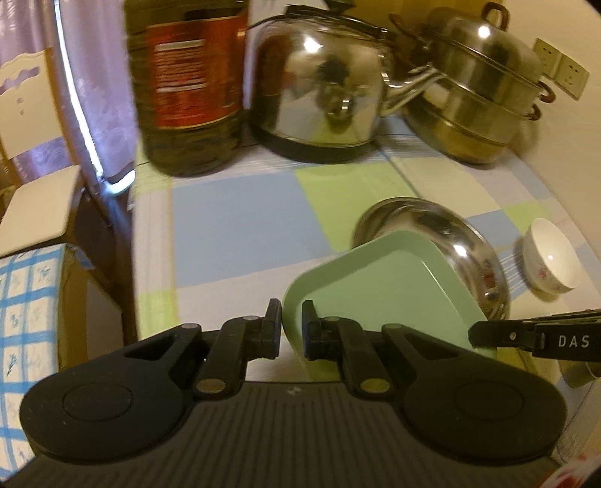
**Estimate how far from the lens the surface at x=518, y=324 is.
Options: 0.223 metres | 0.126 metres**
0.126 metres

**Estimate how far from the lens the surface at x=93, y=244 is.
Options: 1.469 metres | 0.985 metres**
0.985 metres

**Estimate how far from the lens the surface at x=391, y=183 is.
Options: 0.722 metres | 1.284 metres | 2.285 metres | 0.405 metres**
0.405 metres

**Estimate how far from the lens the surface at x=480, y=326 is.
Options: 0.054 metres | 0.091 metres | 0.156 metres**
0.156 metres

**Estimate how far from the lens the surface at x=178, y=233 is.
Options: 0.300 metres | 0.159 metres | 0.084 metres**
0.300 metres

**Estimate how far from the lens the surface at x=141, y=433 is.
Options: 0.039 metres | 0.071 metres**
0.039 metres

